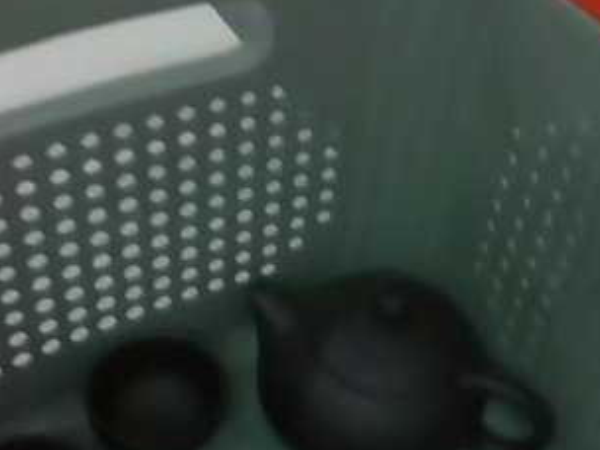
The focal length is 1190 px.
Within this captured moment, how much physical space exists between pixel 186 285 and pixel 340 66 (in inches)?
3.72

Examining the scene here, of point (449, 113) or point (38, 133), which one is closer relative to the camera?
point (38, 133)

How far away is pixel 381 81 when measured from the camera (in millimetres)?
393

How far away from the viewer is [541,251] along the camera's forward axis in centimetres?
40.2

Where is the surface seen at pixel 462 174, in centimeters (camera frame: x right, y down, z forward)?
(5.7, -1.8, 41.9)

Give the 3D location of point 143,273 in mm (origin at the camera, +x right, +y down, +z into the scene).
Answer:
(-51, 16, 402)

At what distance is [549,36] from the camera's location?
1.184 ft

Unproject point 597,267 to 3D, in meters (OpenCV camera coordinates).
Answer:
(0.095, 0.013, 0.378)

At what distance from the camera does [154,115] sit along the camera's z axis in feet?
1.194

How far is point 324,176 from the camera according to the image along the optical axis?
0.414 metres

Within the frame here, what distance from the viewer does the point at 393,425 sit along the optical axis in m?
0.391

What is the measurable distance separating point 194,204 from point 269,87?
0.047m

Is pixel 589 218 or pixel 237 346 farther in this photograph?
pixel 237 346

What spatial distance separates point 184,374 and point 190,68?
111 millimetres

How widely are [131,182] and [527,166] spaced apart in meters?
0.128

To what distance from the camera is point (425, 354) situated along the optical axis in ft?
1.299

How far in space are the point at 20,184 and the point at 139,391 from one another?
9.5cm

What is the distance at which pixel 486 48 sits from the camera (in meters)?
0.381

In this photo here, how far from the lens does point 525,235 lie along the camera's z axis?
0.407 m

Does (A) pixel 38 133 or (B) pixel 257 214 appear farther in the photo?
(B) pixel 257 214

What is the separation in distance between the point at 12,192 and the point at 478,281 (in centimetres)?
17.4
